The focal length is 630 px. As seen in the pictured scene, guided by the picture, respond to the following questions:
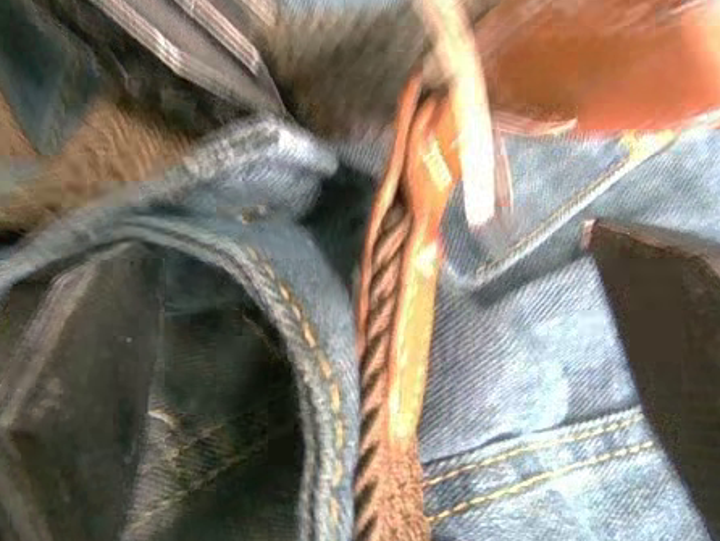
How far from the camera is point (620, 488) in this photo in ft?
0.470

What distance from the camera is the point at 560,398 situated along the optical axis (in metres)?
0.145

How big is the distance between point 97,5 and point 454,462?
107 mm

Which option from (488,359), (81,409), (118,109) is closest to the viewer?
(81,409)

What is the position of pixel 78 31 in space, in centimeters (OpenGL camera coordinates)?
(-5.1, 4.3, -10.8)

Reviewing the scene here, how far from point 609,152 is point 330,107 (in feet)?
0.313

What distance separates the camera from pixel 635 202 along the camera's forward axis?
17.2 cm

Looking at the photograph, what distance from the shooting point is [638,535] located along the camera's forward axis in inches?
5.60

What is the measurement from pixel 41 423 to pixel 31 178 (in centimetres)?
6.6

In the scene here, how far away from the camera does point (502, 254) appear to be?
0.504 ft

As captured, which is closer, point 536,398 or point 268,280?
point 268,280

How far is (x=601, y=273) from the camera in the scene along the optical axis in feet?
0.335

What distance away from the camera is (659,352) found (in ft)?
0.285

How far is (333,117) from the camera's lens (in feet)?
0.370

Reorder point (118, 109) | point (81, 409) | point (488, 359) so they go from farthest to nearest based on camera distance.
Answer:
point (488, 359)
point (118, 109)
point (81, 409)

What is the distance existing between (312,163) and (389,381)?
0.037 metres

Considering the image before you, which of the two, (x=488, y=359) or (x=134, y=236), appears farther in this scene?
(x=488, y=359)

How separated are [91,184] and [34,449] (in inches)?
2.45

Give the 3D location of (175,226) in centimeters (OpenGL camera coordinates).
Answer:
(-2.5, 0.6, -8.3)

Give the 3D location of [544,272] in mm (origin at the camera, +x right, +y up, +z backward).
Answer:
(44, 0, -155)

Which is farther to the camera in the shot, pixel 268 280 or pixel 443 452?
pixel 443 452

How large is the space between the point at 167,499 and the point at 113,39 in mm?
80

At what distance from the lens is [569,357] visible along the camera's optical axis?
149 millimetres
